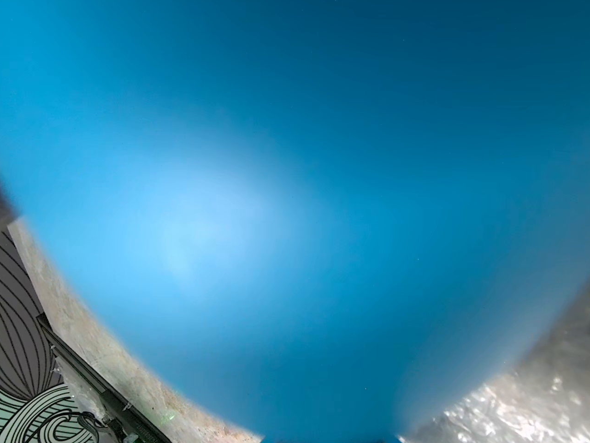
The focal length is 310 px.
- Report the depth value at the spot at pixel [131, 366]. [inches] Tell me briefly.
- The range from the camera to the spot at pixel [131, 366] is 12.4in.
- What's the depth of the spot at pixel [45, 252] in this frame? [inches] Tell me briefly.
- Relative to the camera, the spot at pixel [45, 252] sits at a depth of 14.9in.
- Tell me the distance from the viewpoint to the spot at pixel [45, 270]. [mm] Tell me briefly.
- The range from the camera to the spot at pixel [45, 270] is 401mm.
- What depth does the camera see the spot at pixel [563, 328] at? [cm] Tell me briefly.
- The camera sees the spot at pixel [563, 328] at a depth of 7.3cm.
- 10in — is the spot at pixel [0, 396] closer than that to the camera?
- no
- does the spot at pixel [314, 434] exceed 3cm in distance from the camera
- yes
